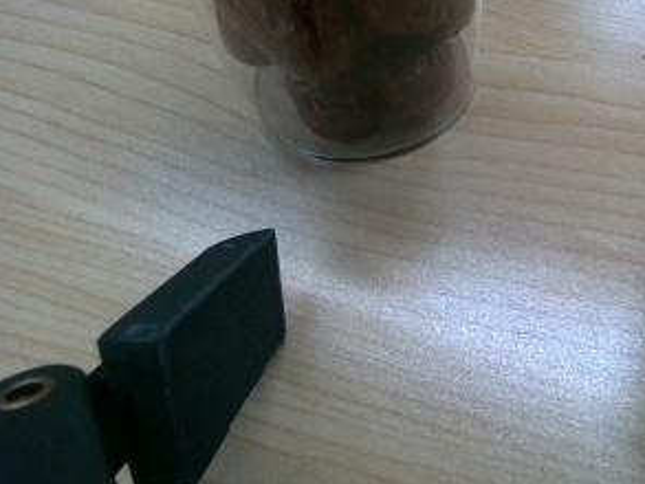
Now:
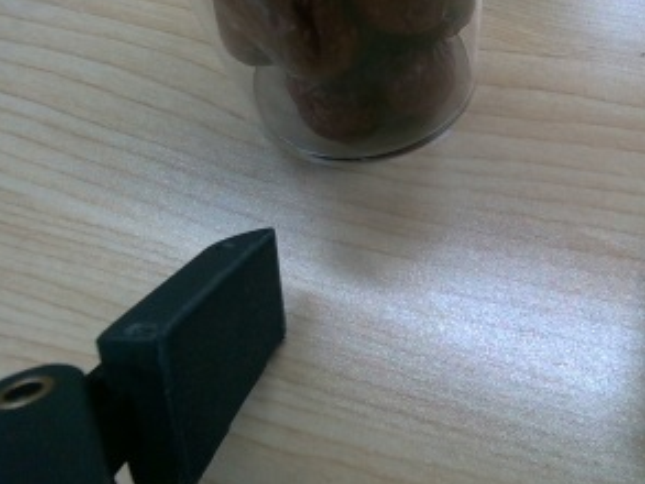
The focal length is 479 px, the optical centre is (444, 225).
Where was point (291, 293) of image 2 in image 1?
[289, 293]
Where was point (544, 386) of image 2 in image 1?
[541, 389]
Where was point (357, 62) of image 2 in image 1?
[356, 63]
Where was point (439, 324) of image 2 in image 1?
[436, 326]
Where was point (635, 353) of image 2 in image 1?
[632, 357]
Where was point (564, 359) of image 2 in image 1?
[561, 362]
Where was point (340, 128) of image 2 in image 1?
[339, 129]
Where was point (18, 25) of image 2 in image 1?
[22, 24]
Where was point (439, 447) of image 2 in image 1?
[434, 449]
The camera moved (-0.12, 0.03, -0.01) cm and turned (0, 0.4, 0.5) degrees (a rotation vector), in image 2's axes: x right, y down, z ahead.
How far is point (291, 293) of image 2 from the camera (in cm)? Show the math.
Same point in image 1: (289, 293)
Lens distortion: small
Corrected for the turn = (289, 293) rotated by (0, -0.4, -0.5) degrees = (286, 295)
Shift in x = 286 - 291 = -5 px, too small to triangulate
Estimated depth: about 10.5 cm
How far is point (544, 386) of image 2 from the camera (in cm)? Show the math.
Same point in image 1: (541, 389)
Lens distortion: small
Corrected for the turn = (541, 389) rotated by (0, -0.4, -0.5) degrees = (539, 388)
Shift in x = 539 - 544 = -5 px, too small to triangulate
Estimated depth: about 9.5 cm
